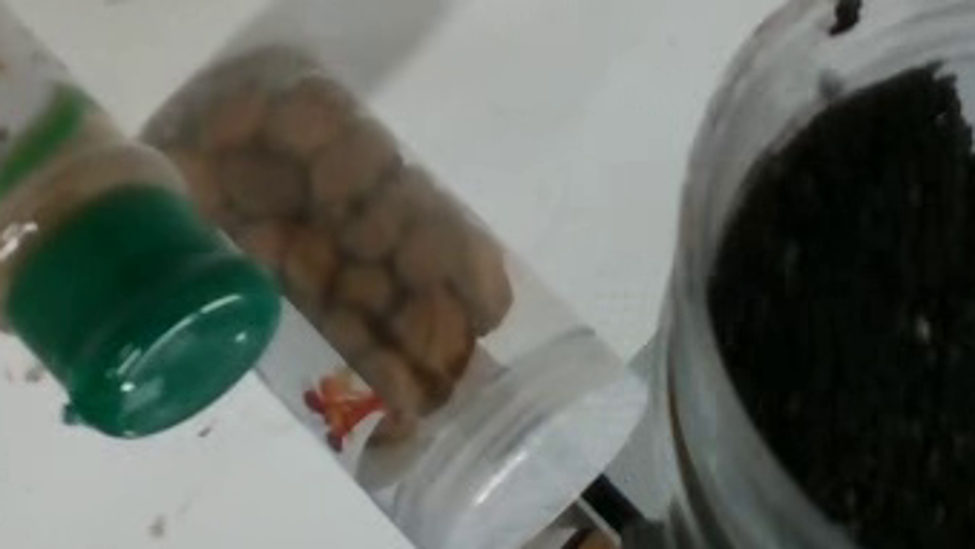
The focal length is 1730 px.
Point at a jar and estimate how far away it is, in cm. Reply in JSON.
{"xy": [455, 389], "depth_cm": 37.8}
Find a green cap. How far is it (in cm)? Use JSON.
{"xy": [136, 303], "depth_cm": 26.1}
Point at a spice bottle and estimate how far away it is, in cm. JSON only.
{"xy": [73, 234], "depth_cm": 26.4}
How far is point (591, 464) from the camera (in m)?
0.412
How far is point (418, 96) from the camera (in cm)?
48.0
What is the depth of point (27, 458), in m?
0.472
